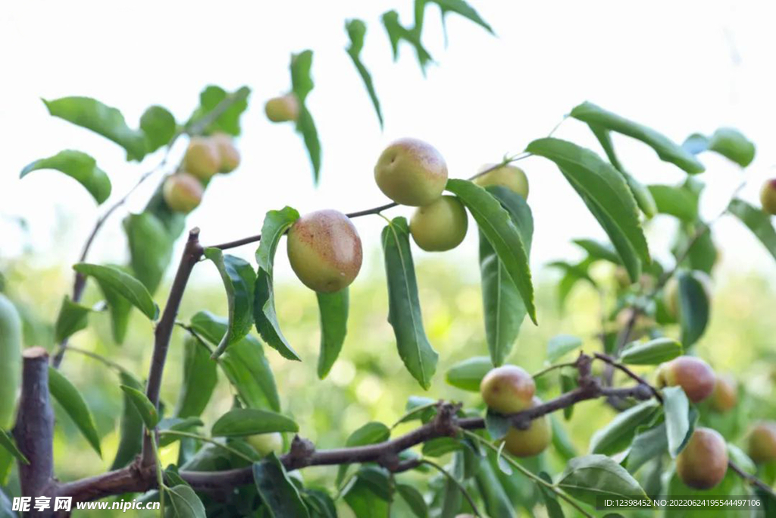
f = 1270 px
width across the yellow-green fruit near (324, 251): 0.03 meters.
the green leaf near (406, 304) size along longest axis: 0.07 meters.
